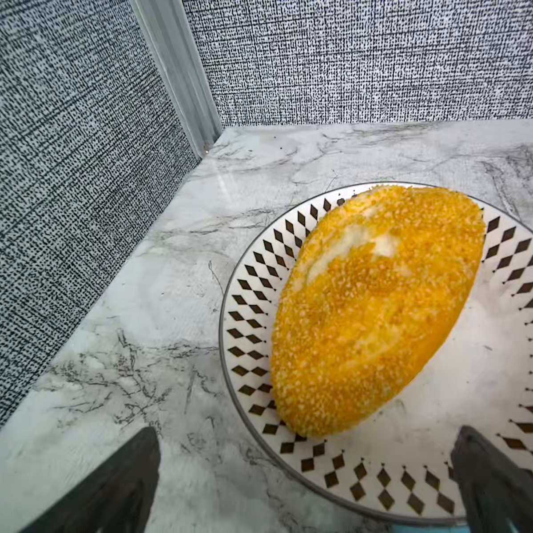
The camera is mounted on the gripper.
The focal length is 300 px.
In the left-right direction, how far is the patterned plate at (515, 376) from the fingers, in inches? Roughly is fine. Reply in plain English.
Answer: Just about 5 inches right.
how far do I still have to push forward to be even with the patterned plate at (515, 376)
Measure in inches. Roughly is fine. Reply in plain English.
Answer: Around 2 inches to go.
